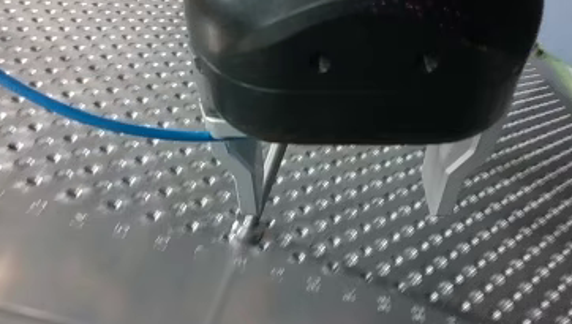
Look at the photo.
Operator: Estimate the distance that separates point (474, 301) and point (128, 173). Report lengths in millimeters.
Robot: 213 millimeters
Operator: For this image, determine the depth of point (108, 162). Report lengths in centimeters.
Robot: 27.5 centimeters
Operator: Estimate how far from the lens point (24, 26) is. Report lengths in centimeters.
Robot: 35.9 centimeters
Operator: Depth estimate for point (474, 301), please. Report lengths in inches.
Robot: 10.9 inches
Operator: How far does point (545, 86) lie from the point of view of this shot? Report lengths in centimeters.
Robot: 65.1 centimeters
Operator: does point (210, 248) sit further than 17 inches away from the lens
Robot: nope
